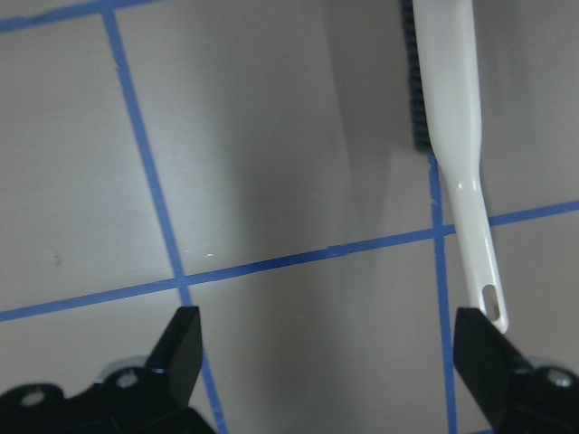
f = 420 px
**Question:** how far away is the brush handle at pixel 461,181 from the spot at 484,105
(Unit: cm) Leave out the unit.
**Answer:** 8.7

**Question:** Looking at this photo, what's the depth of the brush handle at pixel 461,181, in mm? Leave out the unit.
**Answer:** 312

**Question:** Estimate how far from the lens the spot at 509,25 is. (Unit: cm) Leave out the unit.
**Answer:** 33.7

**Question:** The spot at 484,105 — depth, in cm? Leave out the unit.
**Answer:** 35.5

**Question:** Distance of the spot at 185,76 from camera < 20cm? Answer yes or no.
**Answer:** no

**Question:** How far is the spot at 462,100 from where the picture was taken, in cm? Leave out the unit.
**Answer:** 29.5

